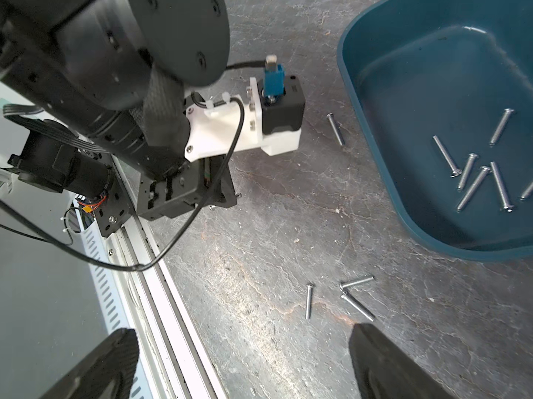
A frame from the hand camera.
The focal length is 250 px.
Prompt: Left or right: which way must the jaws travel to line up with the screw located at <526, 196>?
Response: right

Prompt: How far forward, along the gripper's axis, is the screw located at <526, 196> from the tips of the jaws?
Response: That'd be 131mm.

